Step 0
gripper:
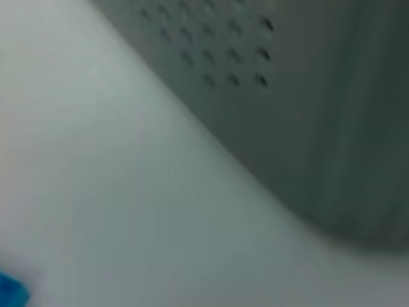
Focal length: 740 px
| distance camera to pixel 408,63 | 137 mm |
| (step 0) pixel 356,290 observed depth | 218 mm |
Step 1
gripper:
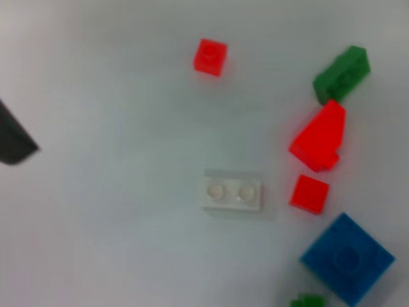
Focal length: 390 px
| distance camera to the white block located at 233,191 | 201 mm |
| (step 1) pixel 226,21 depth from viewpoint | 233 mm |
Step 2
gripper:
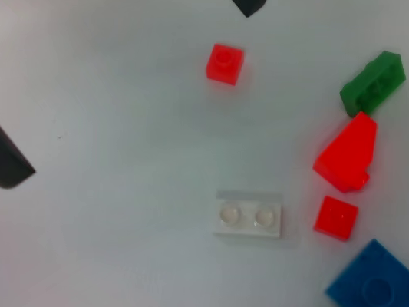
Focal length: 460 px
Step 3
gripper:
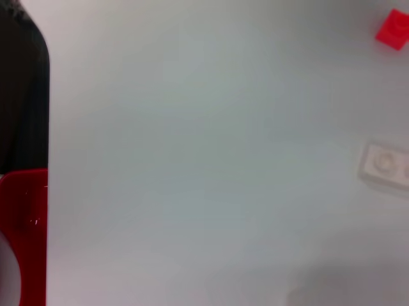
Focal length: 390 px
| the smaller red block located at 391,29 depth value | 212 mm |
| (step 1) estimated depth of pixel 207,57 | 217 mm |
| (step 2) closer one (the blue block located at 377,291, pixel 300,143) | the blue block located at 377,291 |
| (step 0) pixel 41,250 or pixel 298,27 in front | pixel 298,27 |
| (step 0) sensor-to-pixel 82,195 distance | 235 mm |
